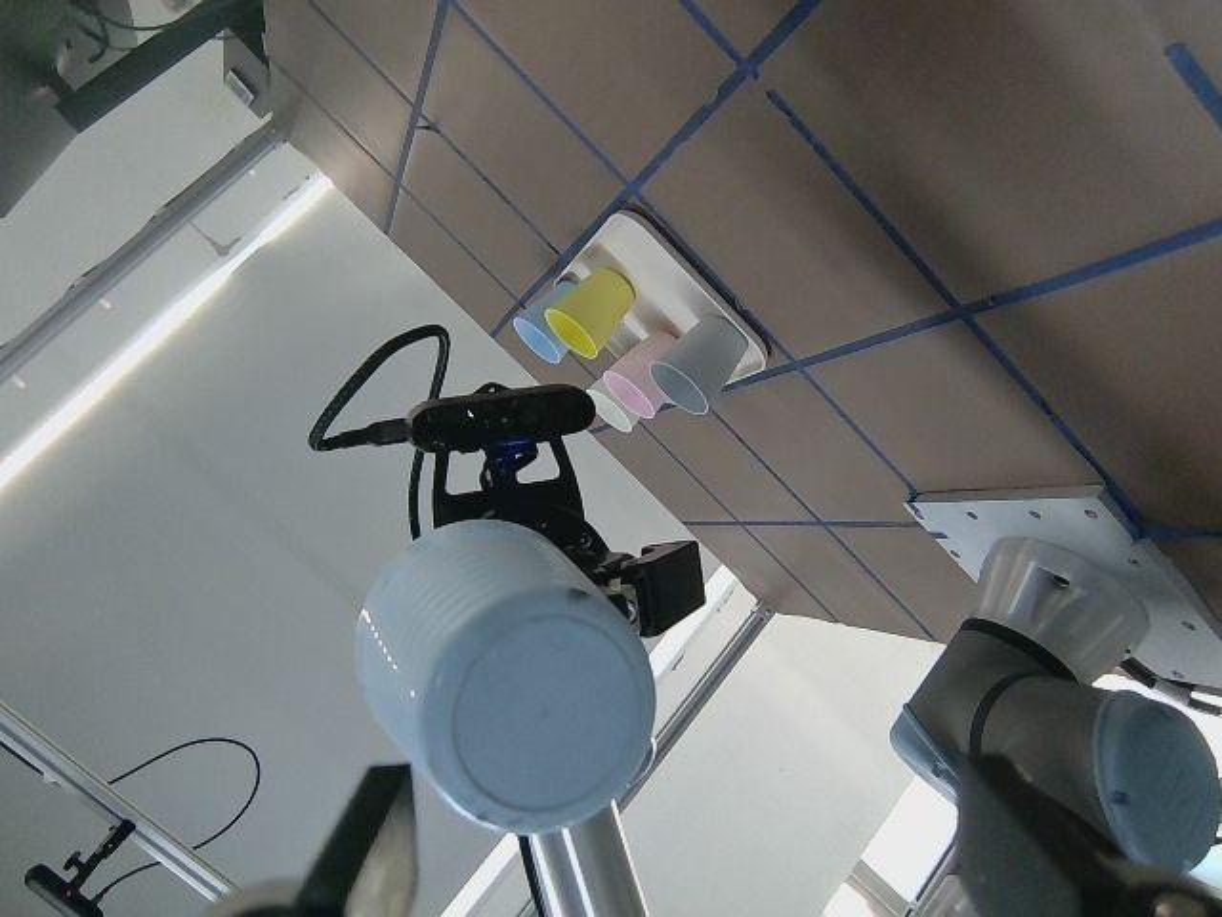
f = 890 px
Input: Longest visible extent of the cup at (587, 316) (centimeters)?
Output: 10.2 cm end to end.
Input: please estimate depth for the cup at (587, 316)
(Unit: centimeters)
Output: Roughly 97.6 cm from the viewpoint.
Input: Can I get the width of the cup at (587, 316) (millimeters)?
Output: About 63 mm.
